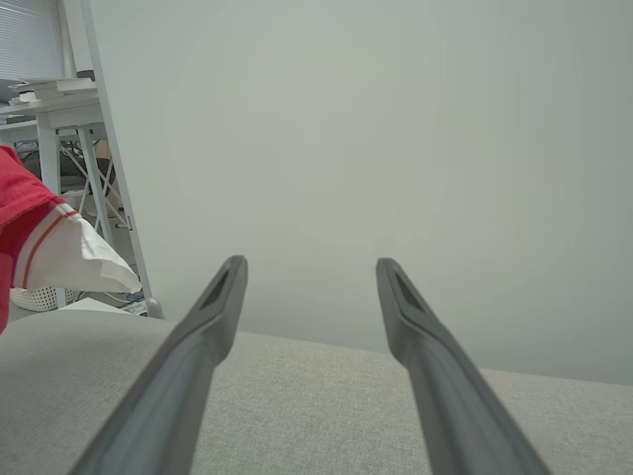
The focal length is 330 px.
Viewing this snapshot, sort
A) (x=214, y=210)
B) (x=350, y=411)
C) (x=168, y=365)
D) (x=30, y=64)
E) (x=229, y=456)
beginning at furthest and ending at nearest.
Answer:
(x=30, y=64)
(x=214, y=210)
(x=350, y=411)
(x=229, y=456)
(x=168, y=365)

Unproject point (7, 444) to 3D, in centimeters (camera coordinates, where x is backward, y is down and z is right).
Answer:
(-25.3, 18.0, -26.7)

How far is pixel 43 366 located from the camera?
358 millimetres

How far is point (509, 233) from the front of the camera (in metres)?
0.494

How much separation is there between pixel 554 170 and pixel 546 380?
11.00 inches

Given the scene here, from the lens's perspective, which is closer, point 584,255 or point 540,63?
point 540,63

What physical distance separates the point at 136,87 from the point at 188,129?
5.67 inches

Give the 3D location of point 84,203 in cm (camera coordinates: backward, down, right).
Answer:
(-230.3, -25.3, -173.2)

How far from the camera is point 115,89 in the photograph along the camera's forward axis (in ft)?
2.087

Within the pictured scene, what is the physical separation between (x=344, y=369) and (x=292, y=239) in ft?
0.996

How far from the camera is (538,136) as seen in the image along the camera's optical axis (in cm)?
44.4

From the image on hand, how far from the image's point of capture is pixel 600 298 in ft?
1.586

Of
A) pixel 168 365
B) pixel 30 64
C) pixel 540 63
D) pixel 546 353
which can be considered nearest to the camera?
pixel 168 365

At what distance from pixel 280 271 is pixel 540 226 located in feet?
1.438

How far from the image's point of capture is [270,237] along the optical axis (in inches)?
24.69

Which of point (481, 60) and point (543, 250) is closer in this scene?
point (481, 60)

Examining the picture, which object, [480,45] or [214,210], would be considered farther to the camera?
[214,210]

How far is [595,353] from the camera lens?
50.9cm

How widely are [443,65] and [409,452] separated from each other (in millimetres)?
464

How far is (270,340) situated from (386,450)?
215mm

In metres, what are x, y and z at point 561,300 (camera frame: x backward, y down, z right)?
(-0.501, 0.096, 0.373)

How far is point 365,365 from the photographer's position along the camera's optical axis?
1.205 feet

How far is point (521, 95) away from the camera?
435 mm
